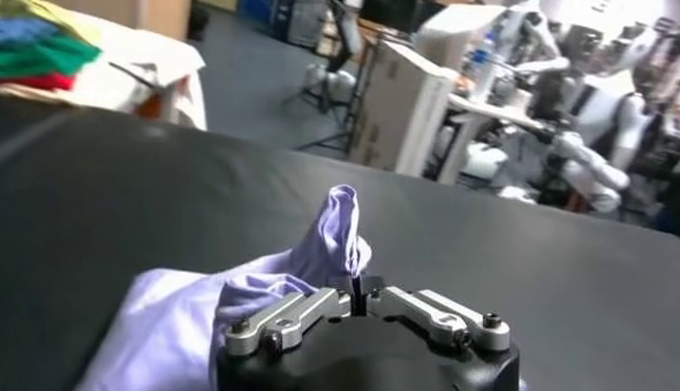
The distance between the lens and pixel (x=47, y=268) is 31.9 cm.
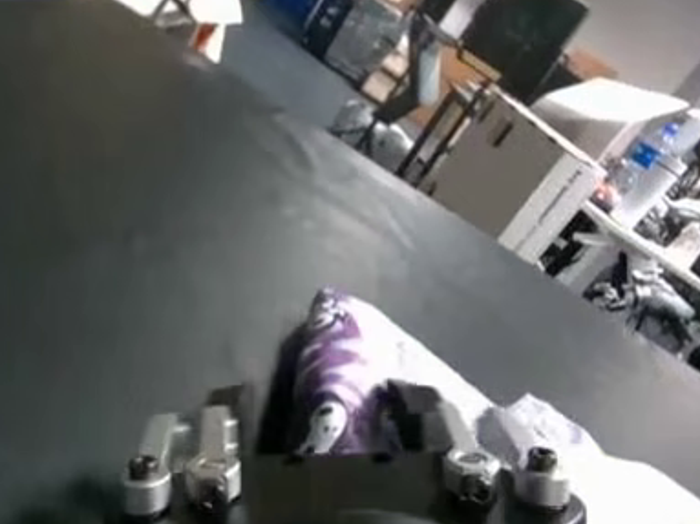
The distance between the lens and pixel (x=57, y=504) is 15.2 cm.
